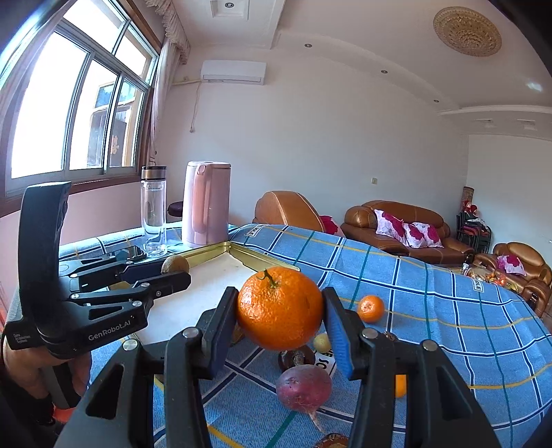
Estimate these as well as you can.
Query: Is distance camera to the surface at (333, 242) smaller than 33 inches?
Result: Yes
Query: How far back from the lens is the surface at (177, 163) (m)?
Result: About 2.316 meters
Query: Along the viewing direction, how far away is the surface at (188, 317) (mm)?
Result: About 267 millimeters
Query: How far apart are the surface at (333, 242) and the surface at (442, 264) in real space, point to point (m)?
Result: About 2.548 meters
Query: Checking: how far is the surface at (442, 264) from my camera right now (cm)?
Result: About 210.1 centimeters
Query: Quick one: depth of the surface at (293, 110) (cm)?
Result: About 232.6 centimeters
